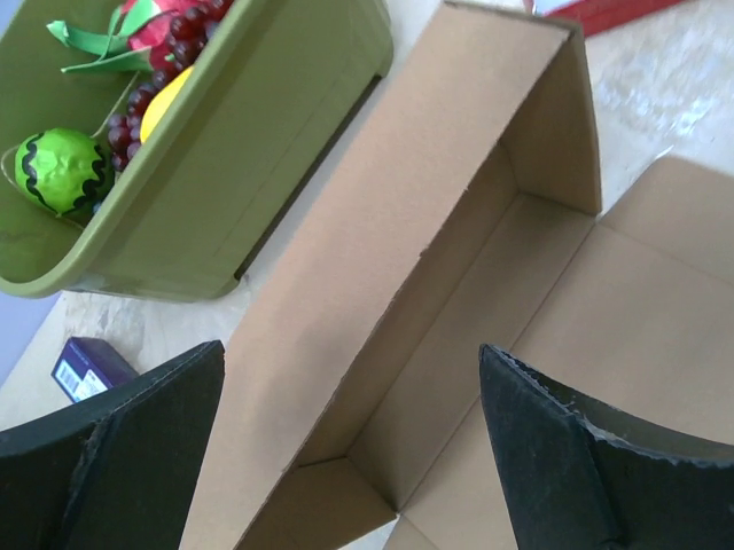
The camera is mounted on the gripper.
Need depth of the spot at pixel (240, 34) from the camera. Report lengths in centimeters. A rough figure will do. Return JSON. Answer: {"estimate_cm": 27}
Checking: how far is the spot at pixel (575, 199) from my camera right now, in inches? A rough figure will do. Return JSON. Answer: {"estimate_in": 12}
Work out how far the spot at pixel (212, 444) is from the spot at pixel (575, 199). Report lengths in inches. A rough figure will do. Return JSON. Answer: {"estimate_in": 10}
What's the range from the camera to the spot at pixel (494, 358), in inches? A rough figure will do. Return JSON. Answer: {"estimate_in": 5}
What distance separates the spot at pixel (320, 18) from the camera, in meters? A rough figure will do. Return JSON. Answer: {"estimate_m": 0.31}
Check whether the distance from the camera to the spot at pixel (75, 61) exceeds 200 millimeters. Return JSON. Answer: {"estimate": true}
